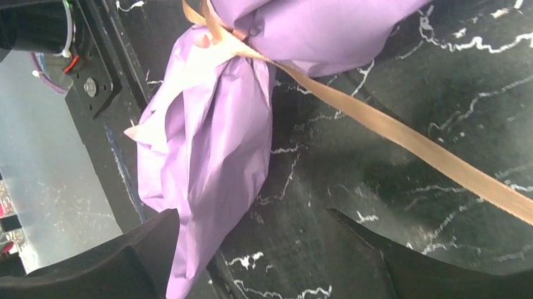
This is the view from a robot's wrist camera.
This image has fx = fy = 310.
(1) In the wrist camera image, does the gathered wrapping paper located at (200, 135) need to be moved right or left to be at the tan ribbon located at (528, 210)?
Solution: right
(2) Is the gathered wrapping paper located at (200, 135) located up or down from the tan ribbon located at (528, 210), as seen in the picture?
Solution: up
